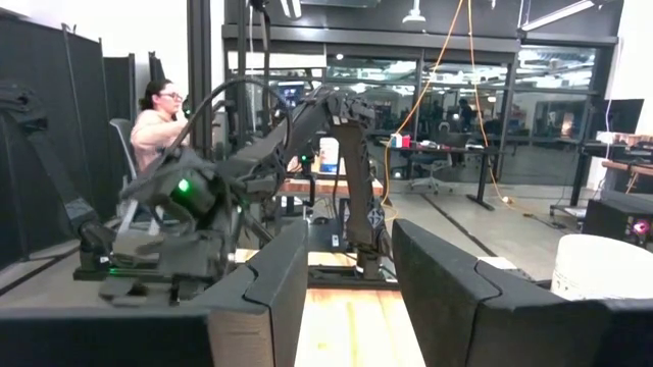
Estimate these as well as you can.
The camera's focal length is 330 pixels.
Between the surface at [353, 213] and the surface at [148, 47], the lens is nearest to the surface at [353, 213].
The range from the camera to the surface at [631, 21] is 4.00 metres.
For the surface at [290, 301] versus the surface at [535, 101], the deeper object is the surface at [535, 101].
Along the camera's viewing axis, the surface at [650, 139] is 3.06 metres out.
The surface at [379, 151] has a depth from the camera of 4.56 metres.
